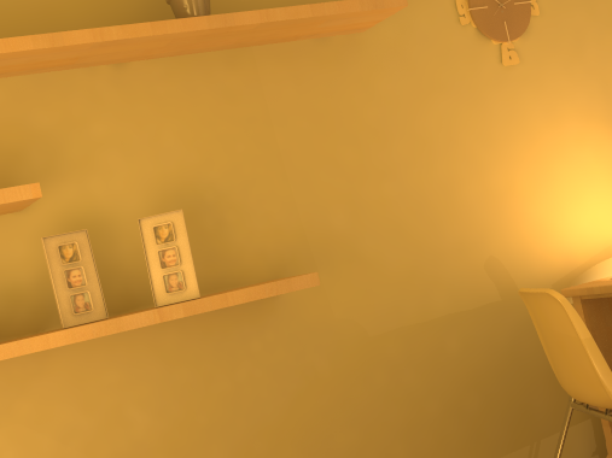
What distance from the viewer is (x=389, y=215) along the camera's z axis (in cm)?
364

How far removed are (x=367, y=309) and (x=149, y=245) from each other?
84 centimetres

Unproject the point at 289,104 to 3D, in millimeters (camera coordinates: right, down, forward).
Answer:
(-56, -412, 3529)

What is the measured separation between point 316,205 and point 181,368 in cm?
71

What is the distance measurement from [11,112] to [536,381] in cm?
203

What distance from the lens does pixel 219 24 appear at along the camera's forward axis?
3119mm

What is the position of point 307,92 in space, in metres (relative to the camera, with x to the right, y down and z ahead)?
(0.00, -0.46, 3.56)

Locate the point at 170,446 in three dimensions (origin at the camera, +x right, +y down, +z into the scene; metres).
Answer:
(-0.41, 0.66, 3.22)

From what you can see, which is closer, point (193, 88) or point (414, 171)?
point (193, 88)

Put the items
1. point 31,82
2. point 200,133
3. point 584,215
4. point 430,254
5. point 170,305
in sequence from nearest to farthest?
point 170,305 < point 31,82 < point 200,133 < point 430,254 < point 584,215

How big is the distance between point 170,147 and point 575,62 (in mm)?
1660

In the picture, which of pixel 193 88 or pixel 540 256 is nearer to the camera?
pixel 193 88

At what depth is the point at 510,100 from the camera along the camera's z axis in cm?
392

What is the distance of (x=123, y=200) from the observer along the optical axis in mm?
3243

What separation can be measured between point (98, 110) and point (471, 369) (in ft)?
5.07

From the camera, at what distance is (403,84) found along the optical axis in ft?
12.2

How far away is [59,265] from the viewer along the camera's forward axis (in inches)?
117

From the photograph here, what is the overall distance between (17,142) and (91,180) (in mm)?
244

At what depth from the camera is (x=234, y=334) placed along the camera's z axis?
335cm

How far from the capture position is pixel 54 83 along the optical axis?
319cm

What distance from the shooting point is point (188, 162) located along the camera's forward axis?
3.35 meters

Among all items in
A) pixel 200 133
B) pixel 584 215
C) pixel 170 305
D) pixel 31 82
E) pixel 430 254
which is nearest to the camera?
pixel 170 305

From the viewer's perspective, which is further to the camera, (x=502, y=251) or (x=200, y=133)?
(x=502, y=251)
